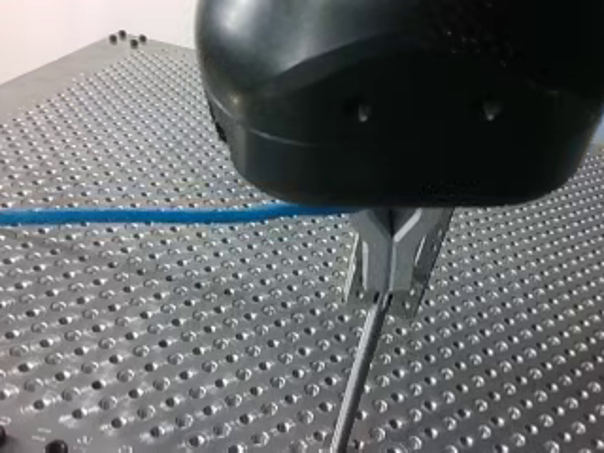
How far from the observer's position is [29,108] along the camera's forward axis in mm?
596

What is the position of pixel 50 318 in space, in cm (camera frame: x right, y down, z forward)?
(-14.8, 5.4, 34.9)

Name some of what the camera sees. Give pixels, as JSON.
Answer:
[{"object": "blue cable", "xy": [125, 216]}]

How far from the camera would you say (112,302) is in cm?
36.7

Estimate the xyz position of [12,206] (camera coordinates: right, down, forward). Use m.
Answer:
(-0.214, -0.014, 0.443)

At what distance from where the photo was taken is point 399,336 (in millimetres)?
380

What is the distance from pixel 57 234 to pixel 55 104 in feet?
0.809

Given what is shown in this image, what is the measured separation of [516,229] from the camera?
540 millimetres

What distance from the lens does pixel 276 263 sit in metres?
0.432

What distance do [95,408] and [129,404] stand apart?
16 millimetres

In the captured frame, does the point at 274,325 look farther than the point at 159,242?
No

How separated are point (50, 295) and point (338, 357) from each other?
0.185m

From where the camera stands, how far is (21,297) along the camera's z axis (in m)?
0.362

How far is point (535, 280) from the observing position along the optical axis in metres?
0.469

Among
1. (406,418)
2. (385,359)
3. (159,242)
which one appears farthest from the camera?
(159,242)

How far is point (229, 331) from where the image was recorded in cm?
36.1

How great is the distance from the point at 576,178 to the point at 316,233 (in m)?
0.386

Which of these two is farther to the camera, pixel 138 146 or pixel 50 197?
pixel 138 146
